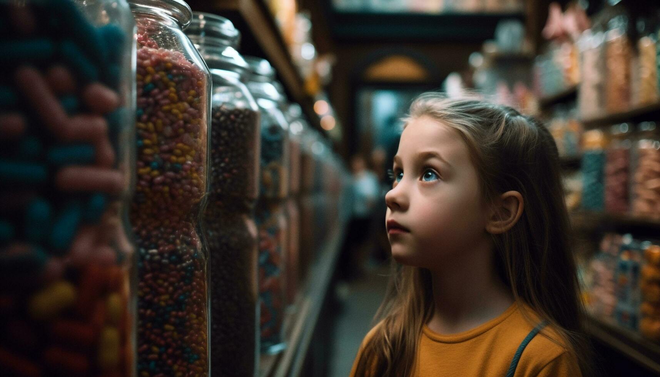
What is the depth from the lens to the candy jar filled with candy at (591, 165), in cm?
215.8
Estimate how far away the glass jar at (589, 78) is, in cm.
221.1
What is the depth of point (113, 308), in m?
0.343
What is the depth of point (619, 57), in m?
1.945
